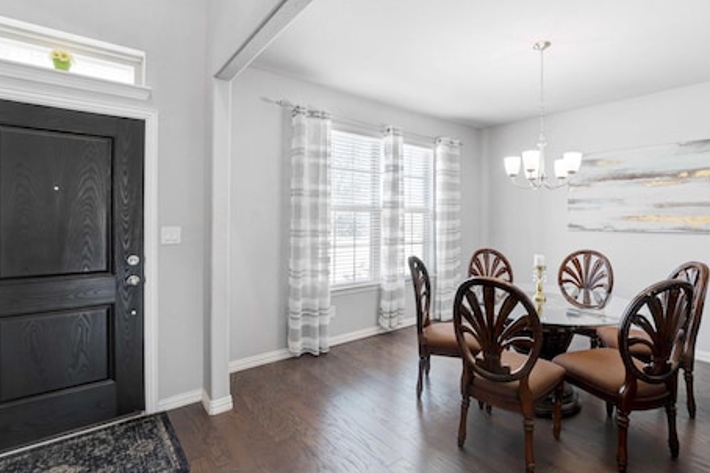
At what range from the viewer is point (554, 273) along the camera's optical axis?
4385 millimetres

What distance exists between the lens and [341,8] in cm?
245

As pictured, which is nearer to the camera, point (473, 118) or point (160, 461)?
point (160, 461)

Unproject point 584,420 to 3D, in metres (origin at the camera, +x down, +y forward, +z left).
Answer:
(1.22, 2.35, -1.54)

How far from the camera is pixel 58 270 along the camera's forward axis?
2.39 m

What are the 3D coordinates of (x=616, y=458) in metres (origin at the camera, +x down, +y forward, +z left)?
(1.20, 1.89, -1.43)

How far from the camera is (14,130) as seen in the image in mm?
2265

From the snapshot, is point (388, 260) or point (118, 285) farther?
point (388, 260)

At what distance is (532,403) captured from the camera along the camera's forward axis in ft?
6.13

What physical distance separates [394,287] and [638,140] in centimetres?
304

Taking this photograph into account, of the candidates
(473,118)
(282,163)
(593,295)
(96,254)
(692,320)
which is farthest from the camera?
(473,118)

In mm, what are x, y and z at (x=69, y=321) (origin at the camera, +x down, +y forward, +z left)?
(508, 2428, 1672)

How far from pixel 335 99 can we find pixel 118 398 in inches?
123

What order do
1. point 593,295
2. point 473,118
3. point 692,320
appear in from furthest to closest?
point 473,118, point 593,295, point 692,320

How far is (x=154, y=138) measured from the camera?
103 inches

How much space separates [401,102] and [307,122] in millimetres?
1241

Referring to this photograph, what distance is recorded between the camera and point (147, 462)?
214 cm

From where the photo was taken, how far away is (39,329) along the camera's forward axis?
235cm

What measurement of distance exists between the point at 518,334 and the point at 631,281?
2598mm

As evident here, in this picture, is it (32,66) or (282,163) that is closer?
(32,66)

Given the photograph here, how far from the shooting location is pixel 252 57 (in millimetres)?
2268

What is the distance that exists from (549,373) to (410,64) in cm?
264

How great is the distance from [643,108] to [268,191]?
12.8 ft
